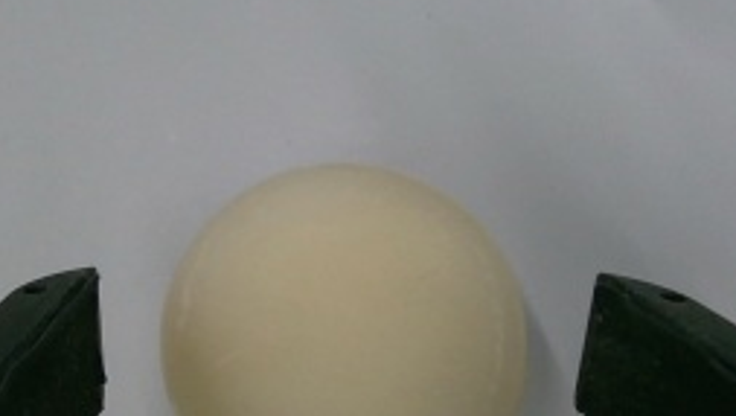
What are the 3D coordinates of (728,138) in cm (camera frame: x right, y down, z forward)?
(8.4, -1.6, 16.3)

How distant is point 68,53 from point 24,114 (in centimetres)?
2.1

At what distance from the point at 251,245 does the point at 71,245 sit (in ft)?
0.206

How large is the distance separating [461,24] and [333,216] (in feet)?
0.268

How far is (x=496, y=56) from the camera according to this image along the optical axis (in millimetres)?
170

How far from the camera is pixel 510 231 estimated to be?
0.501 feet

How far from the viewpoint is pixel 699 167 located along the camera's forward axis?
0.160 m

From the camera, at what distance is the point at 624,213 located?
155mm

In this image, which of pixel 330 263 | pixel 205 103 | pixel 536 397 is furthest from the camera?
pixel 205 103

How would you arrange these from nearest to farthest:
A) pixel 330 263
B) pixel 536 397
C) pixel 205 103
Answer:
1. pixel 330 263
2. pixel 536 397
3. pixel 205 103

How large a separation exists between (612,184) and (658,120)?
0.068 feet

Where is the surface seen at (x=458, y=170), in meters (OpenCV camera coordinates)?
(0.021, -0.009, 0.158)

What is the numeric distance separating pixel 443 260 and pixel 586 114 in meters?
0.073

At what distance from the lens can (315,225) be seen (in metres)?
0.114

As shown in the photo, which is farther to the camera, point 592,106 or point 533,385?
point 592,106

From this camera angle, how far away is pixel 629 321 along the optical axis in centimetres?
8.6

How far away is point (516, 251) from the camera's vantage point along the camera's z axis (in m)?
0.151

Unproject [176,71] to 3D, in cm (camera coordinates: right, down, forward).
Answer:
(-5.1, -3.7, 16.6)

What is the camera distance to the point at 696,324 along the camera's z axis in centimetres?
8.2

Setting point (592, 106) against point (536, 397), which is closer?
point (536, 397)

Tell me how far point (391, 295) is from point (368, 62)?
0.080 meters

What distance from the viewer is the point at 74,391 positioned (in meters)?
0.074

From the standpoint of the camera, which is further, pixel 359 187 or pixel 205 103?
pixel 205 103
